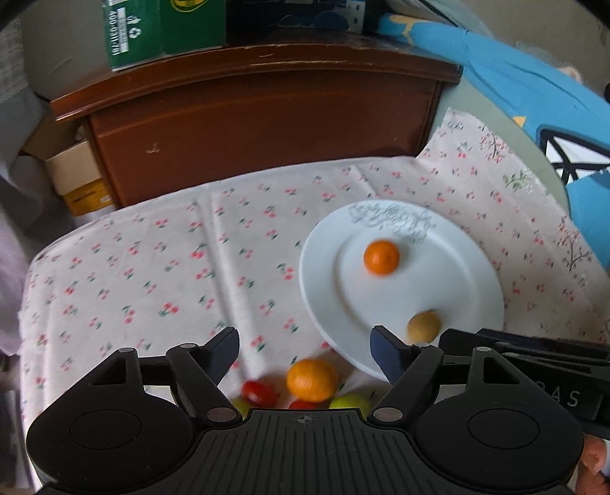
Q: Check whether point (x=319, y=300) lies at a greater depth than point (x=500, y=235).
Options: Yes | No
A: No
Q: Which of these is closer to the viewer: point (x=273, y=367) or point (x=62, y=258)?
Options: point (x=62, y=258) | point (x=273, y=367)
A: point (x=273, y=367)
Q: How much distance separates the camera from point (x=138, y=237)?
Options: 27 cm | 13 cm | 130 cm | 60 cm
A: 27 cm
